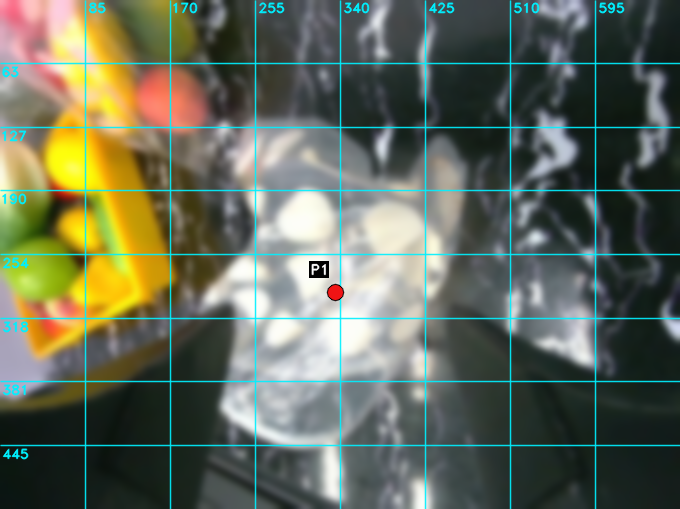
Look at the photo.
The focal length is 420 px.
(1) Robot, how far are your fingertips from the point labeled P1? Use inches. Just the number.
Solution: 2.8
